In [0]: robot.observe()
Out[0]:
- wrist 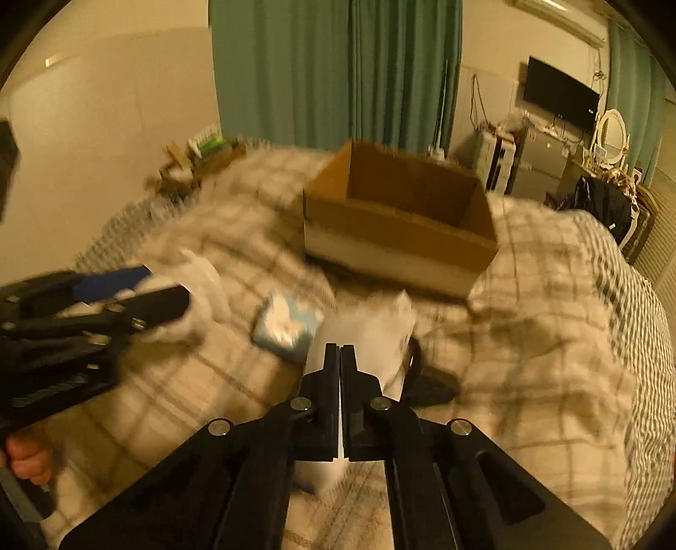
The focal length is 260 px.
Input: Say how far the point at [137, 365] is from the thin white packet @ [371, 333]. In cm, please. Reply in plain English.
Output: They're about 18 centimeters apart.
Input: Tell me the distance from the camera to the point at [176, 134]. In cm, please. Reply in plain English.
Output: Looks like 61 centimeters.
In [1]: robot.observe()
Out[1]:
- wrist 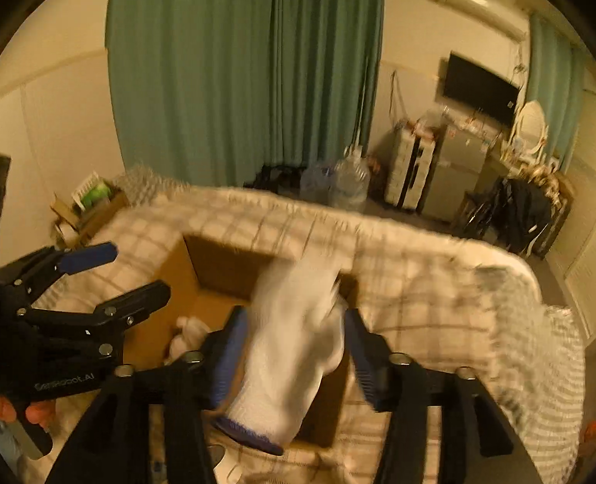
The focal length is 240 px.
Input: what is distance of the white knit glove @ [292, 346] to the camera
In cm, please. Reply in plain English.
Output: 13 centimeters or so.
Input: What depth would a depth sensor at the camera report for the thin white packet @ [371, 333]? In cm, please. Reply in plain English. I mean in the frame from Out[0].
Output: Approximately 16 centimeters.
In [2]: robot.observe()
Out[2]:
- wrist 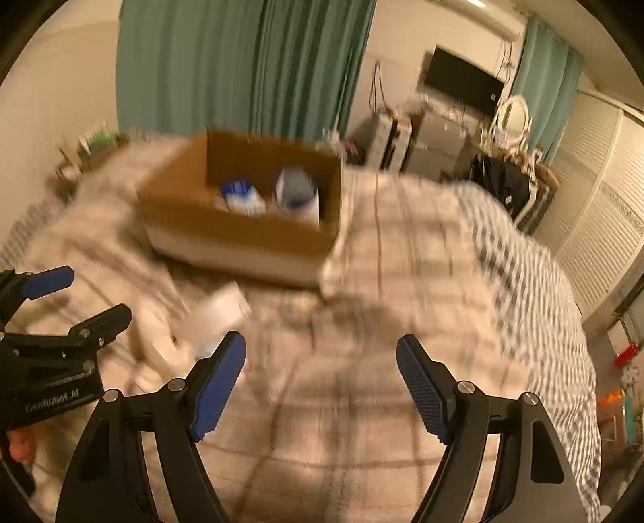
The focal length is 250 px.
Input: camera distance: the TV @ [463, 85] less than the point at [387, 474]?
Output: no
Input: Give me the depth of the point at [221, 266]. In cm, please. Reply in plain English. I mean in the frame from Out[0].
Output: That's 27 centimeters.
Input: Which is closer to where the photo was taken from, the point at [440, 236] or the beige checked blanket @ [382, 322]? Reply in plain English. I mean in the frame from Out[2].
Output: the beige checked blanket @ [382, 322]
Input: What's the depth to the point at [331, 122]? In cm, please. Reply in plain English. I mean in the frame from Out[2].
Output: 200 centimeters or so.
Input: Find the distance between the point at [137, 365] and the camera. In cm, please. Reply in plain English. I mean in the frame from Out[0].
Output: Around 15 centimeters.
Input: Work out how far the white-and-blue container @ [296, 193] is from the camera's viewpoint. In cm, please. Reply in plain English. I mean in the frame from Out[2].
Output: Looks like 22 centimeters.
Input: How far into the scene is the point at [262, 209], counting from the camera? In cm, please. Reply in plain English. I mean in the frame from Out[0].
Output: It's about 36 centimeters away.
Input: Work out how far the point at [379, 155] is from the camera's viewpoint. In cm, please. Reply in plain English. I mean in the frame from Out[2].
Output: I'd say 174 centimeters.
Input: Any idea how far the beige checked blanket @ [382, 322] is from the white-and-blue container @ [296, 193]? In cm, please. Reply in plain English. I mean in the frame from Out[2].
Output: That's roughly 14 centimeters.
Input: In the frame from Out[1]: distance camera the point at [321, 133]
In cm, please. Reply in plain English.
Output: It's 204 centimeters away.
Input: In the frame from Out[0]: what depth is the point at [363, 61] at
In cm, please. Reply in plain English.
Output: Maybe 163 centimeters.
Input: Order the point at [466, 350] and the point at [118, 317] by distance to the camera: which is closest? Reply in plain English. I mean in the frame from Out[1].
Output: The point at [118, 317], I think.
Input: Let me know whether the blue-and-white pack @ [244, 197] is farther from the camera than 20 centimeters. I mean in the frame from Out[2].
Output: yes
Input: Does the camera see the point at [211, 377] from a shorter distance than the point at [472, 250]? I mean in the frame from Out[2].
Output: yes
